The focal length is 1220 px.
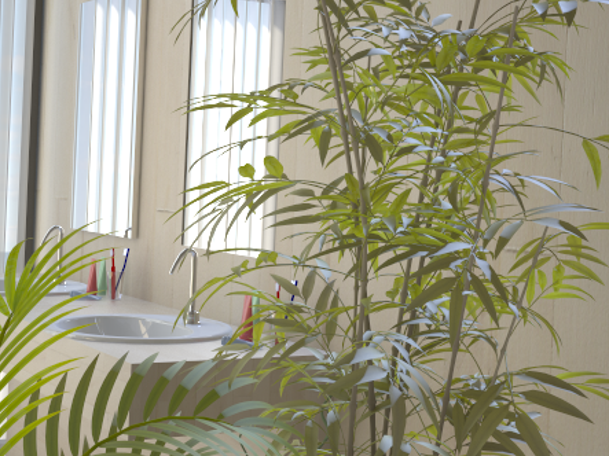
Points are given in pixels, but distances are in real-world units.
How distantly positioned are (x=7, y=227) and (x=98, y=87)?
3.04ft

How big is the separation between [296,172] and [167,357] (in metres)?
0.65

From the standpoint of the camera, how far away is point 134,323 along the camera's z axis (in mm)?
3641

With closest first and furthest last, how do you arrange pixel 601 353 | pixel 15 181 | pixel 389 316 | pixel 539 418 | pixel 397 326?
pixel 397 326, pixel 601 353, pixel 539 418, pixel 389 316, pixel 15 181

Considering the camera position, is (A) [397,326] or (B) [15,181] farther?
(B) [15,181]

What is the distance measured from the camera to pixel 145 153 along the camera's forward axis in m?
4.26

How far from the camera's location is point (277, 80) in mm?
3409

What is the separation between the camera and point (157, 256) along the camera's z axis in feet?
13.6

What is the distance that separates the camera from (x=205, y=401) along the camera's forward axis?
169 centimetres

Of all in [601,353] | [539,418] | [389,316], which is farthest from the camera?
[389,316]

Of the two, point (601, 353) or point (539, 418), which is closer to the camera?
point (601, 353)

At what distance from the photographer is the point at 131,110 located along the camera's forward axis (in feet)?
14.2

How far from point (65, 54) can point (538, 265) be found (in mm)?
3475

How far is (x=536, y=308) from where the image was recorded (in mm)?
2383

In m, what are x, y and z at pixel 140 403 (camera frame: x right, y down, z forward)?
(-0.37, 0.40, 2.84)

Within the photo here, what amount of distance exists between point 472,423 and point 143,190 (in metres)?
2.78

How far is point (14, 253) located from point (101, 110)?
131 inches

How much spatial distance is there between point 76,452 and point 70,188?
11.3ft

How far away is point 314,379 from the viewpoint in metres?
1.93

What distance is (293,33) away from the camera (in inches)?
131

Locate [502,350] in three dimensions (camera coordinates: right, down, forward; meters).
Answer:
(0.30, 0.18, 1.80)

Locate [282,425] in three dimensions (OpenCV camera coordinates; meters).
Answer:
(-0.03, 0.28, 1.77)
